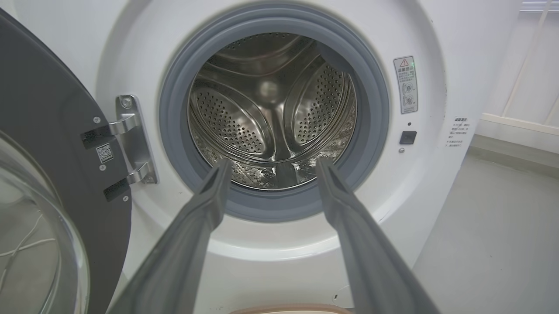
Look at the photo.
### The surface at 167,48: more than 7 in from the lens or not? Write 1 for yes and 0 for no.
1

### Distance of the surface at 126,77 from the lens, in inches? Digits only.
11.0

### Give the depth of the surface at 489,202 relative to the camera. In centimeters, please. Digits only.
90.9

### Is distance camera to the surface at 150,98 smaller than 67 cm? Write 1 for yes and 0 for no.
1

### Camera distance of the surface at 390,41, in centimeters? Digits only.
27.3

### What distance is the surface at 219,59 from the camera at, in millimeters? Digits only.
597

